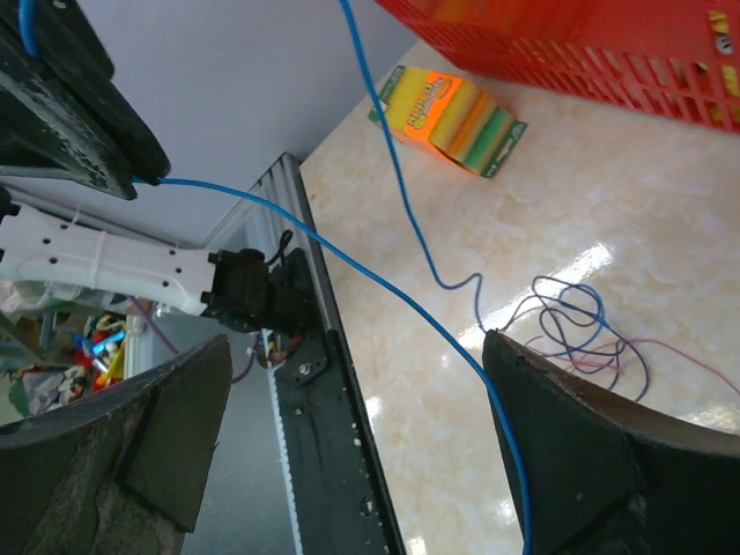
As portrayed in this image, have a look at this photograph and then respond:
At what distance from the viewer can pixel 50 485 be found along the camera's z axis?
0.062 m

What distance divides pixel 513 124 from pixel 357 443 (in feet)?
1.242

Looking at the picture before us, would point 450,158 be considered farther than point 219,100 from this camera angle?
No

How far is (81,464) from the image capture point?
2.70 inches

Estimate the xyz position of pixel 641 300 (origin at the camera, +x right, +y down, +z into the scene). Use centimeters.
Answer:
(21.0, 1.4, 34.8)

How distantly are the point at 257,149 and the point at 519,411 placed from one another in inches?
28.55

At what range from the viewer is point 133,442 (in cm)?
8.4

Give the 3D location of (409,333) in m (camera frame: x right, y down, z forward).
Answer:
(0.043, 0.057, 0.492)

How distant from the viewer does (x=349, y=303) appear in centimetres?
56.8

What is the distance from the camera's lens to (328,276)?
24.22 inches

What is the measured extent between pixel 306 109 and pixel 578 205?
0.476 m

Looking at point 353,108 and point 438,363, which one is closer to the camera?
point 438,363

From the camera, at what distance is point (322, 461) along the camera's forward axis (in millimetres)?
517

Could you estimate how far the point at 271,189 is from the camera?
2.535ft

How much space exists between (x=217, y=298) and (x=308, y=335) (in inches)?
5.30

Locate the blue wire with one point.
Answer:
(380, 281)

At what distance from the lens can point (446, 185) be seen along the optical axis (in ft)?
1.691

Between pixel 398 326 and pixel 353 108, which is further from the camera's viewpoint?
pixel 353 108
